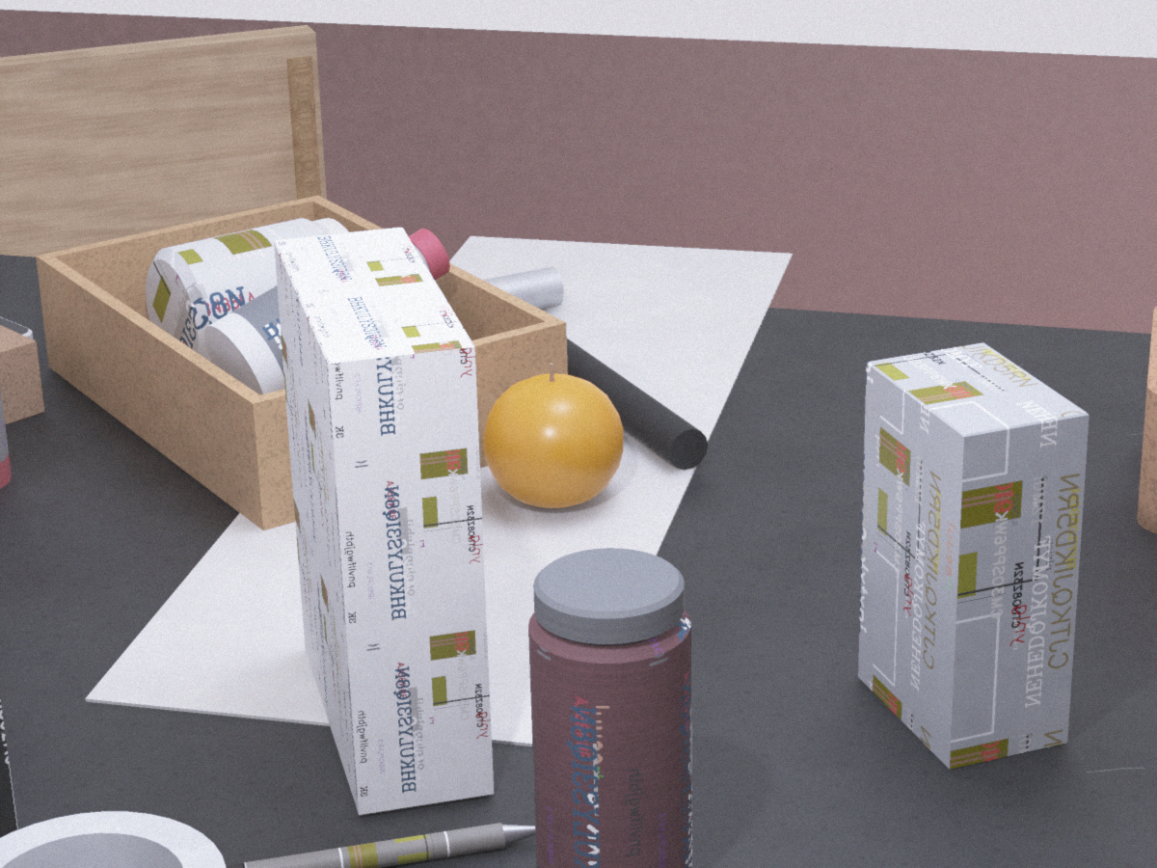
The box seen at [388, 516] has a depth from the camera of 39.4 in.
The jar seen at [611, 712] appears at a camera distance of 36.9 in.
Measured in 3D, the distance from the box seen at [388, 516] to the jar seen at [611, 712] is 5.2 in.
